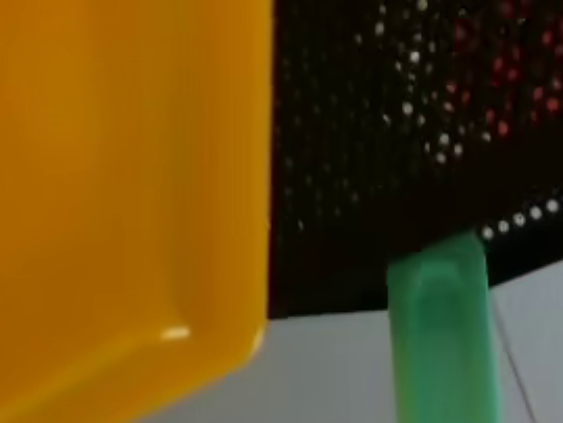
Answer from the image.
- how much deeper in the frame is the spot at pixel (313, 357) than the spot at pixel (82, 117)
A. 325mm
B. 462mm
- A. 325mm
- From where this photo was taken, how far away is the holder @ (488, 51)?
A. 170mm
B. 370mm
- A. 170mm
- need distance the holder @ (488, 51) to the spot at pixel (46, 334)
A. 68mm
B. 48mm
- A. 68mm
